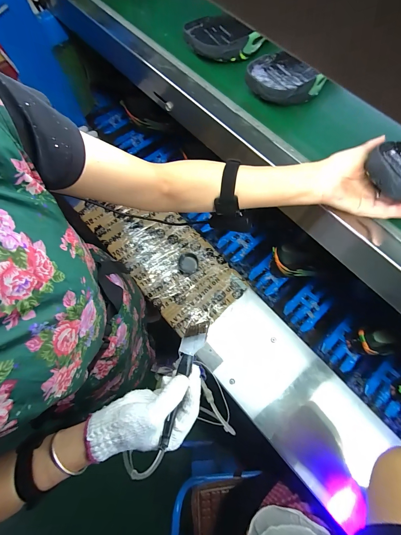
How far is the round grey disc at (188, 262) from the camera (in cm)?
76.0
